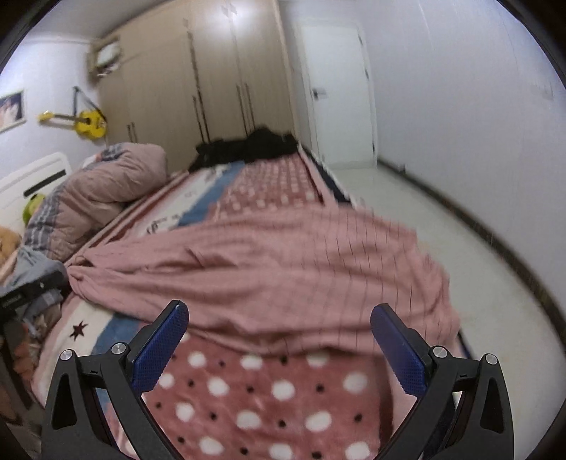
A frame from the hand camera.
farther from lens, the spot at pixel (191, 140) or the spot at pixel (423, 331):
The spot at pixel (191, 140).
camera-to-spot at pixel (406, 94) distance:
5 feet.
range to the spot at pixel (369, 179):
7 feet.
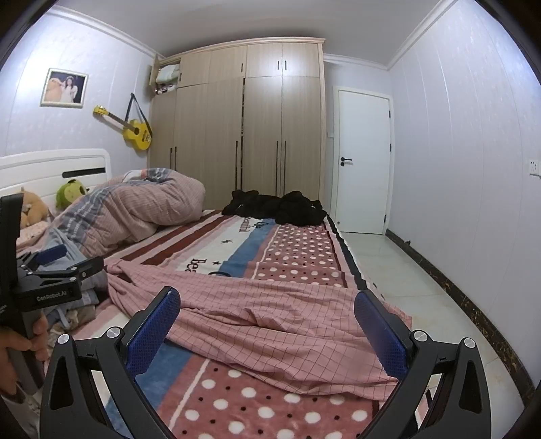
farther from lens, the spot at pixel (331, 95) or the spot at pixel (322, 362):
The spot at pixel (331, 95).
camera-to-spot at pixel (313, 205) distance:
4 feet.
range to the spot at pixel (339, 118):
8 feet.
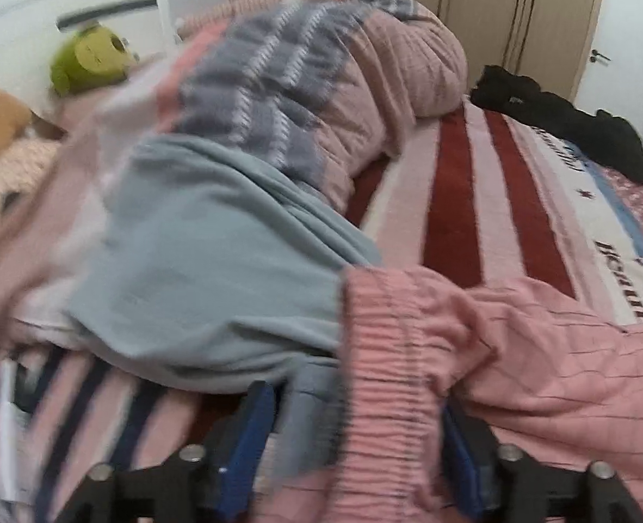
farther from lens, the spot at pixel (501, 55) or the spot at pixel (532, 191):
The spot at pixel (501, 55).
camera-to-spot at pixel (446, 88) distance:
2 feet.
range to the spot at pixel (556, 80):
5 feet.
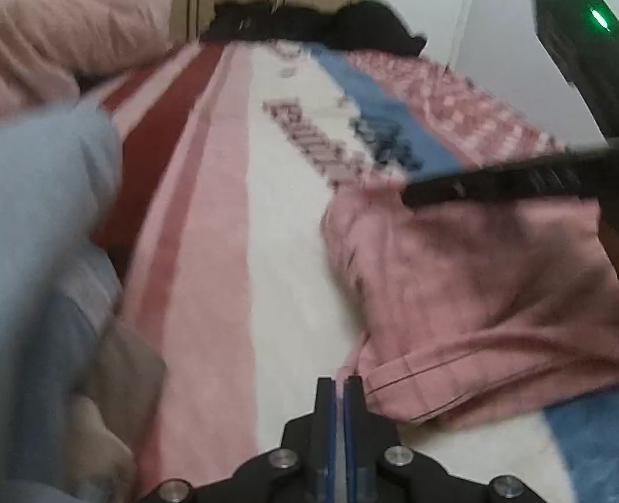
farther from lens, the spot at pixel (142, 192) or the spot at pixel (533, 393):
The spot at pixel (142, 192).
